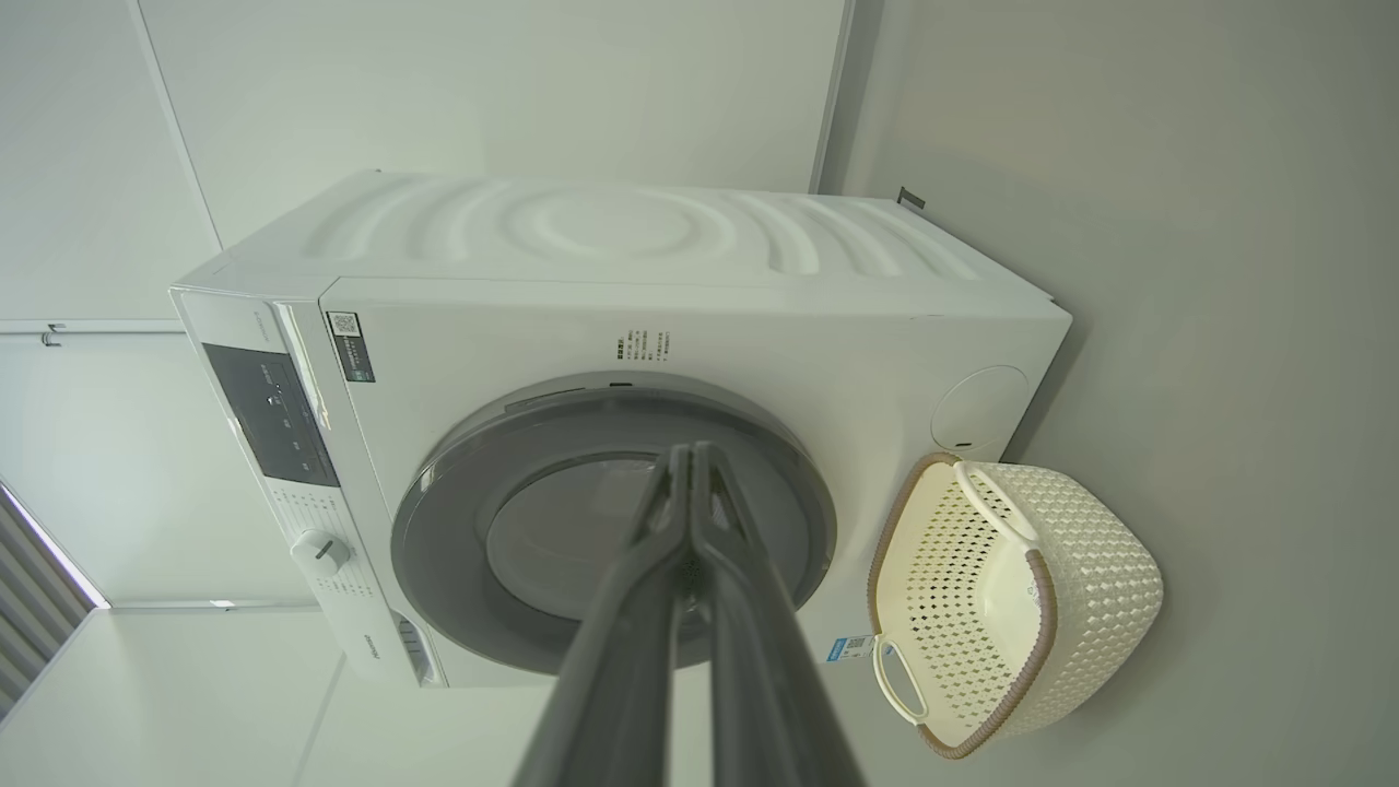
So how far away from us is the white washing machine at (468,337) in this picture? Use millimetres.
About 436 millimetres.
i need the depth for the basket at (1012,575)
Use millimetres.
About 629 millimetres.
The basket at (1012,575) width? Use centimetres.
About 31.1 centimetres.
